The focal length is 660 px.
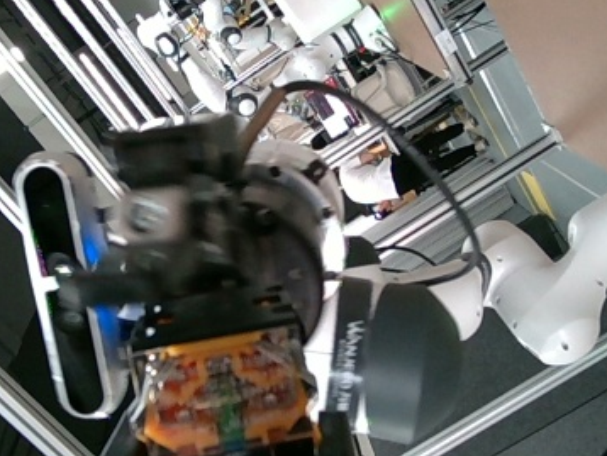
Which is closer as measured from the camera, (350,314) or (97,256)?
(97,256)

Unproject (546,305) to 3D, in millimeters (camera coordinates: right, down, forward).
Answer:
(315, 101, 862)

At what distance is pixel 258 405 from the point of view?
130 millimetres

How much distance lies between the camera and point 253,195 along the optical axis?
0.286 metres

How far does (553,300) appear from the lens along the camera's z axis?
2.829ft

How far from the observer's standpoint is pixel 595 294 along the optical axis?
2.865 feet

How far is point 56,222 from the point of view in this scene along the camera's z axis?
23.3cm

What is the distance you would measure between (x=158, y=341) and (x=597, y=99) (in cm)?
127.8

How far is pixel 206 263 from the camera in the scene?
0.646ft

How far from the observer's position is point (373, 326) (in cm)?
36.0

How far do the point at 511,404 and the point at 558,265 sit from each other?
120.0 cm

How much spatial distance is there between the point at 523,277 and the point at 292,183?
676mm

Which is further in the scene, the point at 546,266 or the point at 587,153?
the point at 587,153

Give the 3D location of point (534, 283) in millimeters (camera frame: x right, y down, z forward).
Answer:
(309, 75, 889)

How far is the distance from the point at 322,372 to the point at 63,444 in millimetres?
1009

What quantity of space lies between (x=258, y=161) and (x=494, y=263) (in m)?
0.686

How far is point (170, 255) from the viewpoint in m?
0.194

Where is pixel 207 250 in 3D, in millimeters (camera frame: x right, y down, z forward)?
(-29, 7, 200)

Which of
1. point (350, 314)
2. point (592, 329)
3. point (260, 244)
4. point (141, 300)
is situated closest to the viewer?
point (141, 300)

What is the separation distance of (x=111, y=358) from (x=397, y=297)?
18.6 centimetres

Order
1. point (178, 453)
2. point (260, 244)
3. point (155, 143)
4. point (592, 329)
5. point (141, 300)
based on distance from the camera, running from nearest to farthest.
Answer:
point (178, 453) < point (141, 300) < point (155, 143) < point (260, 244) < point (592, 329)

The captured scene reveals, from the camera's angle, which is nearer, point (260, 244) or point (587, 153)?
point (260, 244)

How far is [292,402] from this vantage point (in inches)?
5.15
